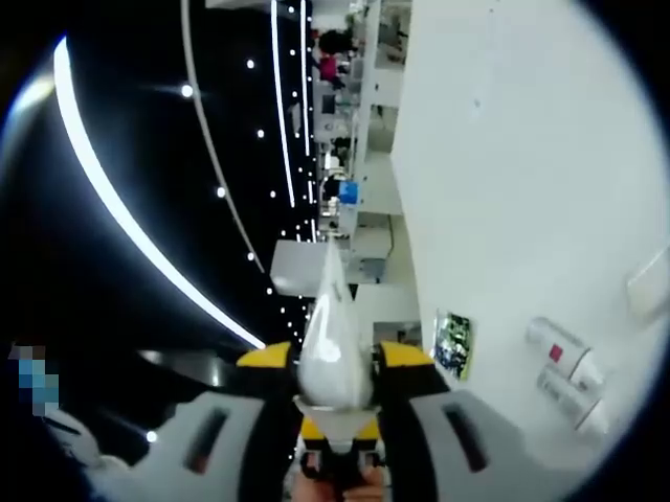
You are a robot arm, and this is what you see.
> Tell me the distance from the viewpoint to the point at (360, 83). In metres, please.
Looking through the camera, the point at (360, 83) is about 2.82 m away.
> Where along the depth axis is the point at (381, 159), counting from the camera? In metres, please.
The depth of the point at (381, 159) is 2.52 m.
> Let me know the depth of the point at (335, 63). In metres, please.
The camera sees the point at (335, 63) at a depth of 3.29 m.
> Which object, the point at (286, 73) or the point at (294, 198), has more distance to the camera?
Depth comparison of the point at (286, 73) and the point at (294, 198): the farther is the point at (294, 198).
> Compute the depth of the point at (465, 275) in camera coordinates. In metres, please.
The depth at the point at (465, 275) is 0.34 m.
